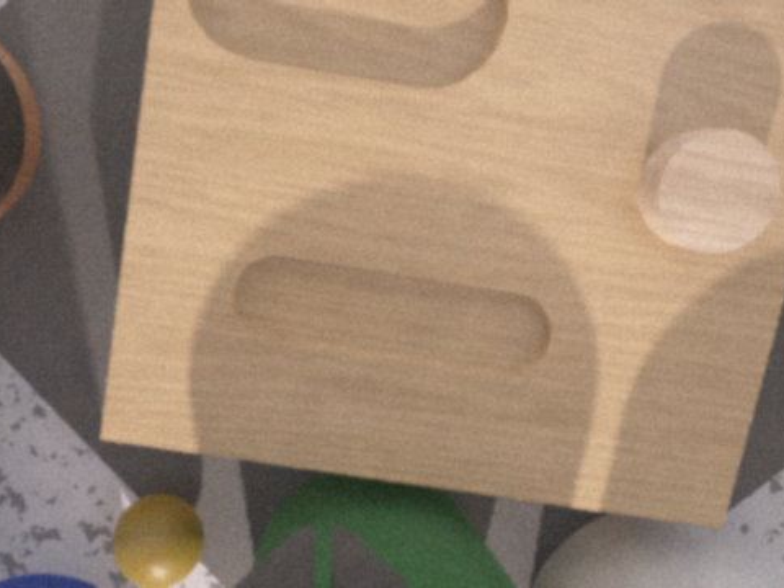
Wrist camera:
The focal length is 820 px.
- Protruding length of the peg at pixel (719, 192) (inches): 0.5 in
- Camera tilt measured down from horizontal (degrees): 78°
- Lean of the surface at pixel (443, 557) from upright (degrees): 5°
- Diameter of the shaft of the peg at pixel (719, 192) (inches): 1.2 in
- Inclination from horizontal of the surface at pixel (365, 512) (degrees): 84°
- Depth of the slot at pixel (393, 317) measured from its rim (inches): 0.2 in
